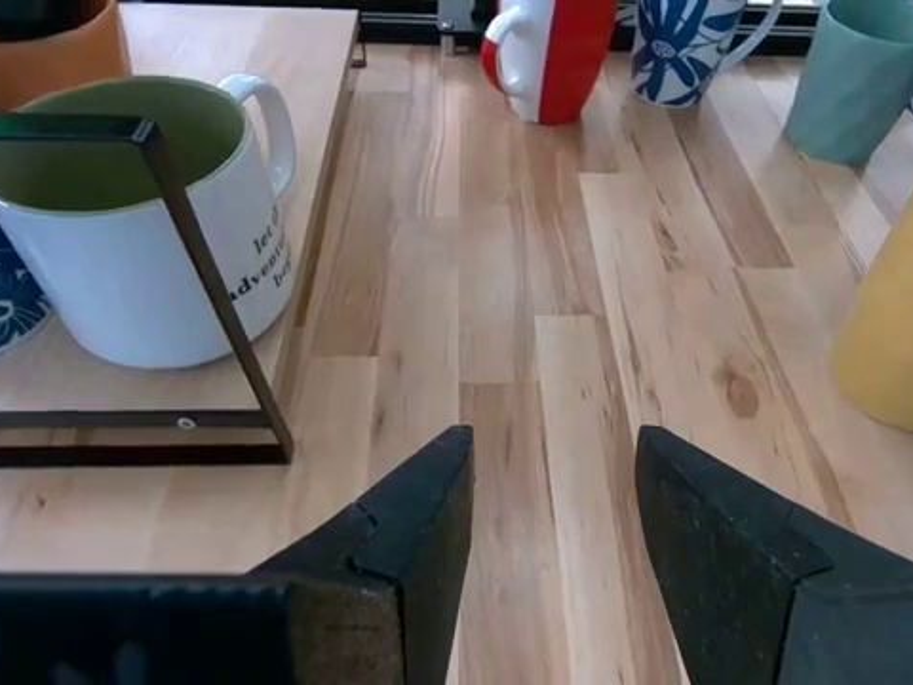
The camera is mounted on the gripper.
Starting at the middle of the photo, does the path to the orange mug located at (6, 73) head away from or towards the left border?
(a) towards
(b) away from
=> (a) towards
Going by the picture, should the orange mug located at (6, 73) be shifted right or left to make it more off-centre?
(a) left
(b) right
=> (a) left
